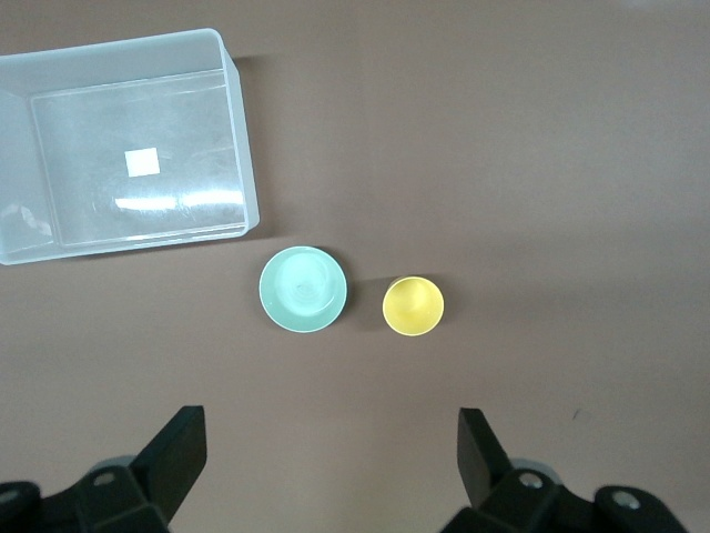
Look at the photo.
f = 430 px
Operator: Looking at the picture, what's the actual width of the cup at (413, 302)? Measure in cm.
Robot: 8.5 cm.
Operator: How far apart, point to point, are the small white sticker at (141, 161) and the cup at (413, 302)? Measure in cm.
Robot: 43.6 cm.
